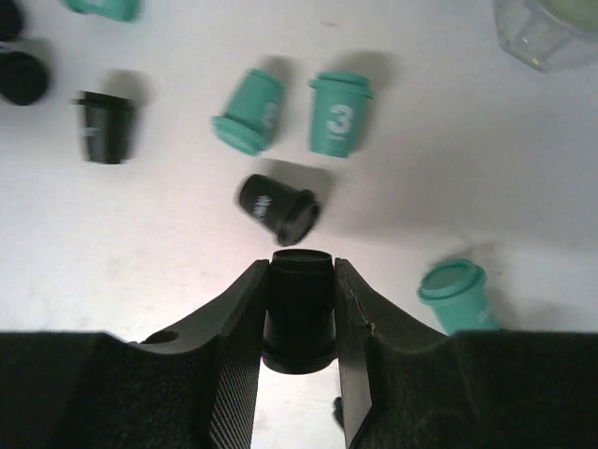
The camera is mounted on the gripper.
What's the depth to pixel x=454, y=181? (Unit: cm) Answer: About 21.0 centimetres.
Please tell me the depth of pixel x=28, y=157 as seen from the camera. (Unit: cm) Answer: About 27.2 centimetres.
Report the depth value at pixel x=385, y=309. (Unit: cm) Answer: About 9.3 centimetres.
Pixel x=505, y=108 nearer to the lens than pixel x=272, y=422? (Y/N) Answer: Y.
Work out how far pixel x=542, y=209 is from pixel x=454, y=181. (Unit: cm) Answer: About 4.9 centimetres.
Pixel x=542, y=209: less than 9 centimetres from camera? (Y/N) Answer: N.
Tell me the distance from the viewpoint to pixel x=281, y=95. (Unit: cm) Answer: About 21.8 centimetres.
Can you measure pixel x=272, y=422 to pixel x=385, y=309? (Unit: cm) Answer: About 19.1 centimetres.
